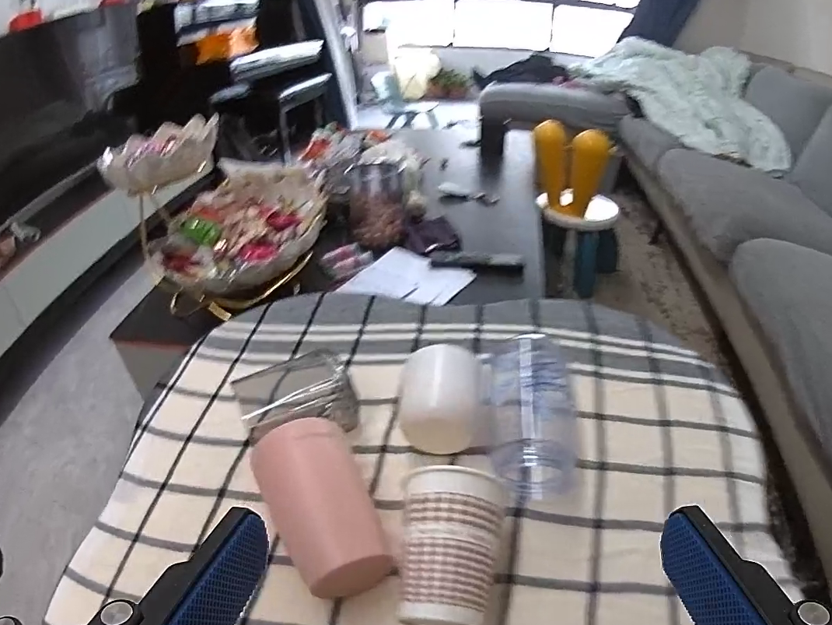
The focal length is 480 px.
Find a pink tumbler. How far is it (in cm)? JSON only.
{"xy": [320, 510], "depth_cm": 27.5}
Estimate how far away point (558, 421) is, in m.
0.332
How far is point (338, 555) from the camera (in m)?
0.257
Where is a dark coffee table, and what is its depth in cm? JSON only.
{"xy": [495, 206], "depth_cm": 97.3}
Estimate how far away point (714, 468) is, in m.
0.366
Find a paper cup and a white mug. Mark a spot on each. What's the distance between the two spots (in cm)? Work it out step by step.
Paper cup: at (449, 549), depth ≈ 26.0 cm
White mug: at (441, 397), depth ≈ 35.1 cm
Offset in the image plane ≈ 8.3 cm
Depth offset = 35.1 - 26.0 = 9.1 cm
Distance = √(offset in the image plane² + depth offset²) = √(8.3² + 9.1²) = 12.3 cm
